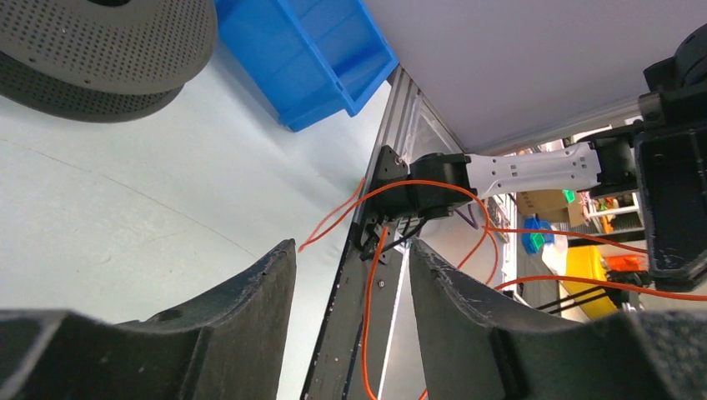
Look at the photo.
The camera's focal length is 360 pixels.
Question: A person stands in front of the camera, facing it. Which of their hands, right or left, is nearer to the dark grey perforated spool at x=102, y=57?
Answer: right

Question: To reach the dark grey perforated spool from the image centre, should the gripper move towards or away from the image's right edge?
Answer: away from

